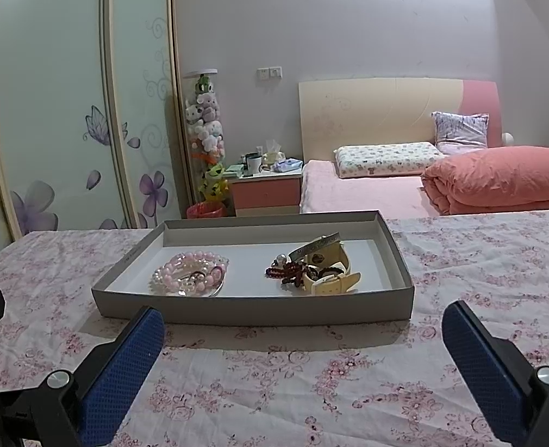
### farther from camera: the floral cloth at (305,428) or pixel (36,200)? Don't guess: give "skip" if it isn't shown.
Of the floral cloth at (305,428) and pixel (36,200), the one farther from the camera is pixel (36,200).

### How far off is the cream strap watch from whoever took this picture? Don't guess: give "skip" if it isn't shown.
In this image, the depth of the cream strap watch is roughly 32.8 cm.

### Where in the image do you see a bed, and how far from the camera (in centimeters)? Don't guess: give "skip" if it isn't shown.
(413,183), 164.9 cm

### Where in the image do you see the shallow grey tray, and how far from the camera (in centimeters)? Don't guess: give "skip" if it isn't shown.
(250,311), 29.6 cm

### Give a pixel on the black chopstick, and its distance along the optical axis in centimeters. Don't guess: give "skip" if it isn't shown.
skip

